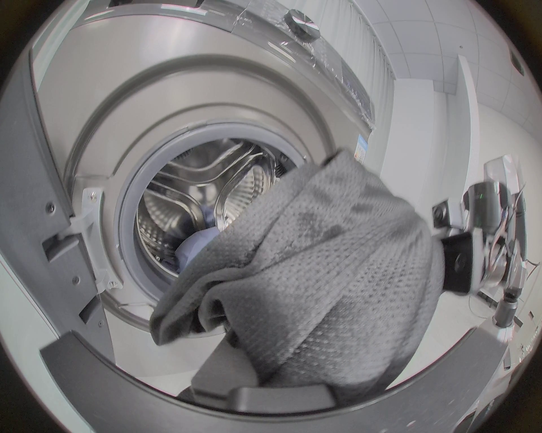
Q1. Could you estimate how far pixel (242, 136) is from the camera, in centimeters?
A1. roughly 15.2 cm

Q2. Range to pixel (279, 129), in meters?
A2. roughly 0.180 m

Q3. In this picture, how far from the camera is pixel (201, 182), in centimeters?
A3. roughly 40.0 cm

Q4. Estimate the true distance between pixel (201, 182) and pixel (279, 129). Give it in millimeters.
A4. roughly 307 mm

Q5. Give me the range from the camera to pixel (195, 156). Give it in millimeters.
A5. roughly 367 mm

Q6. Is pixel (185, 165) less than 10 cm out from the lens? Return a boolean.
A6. false

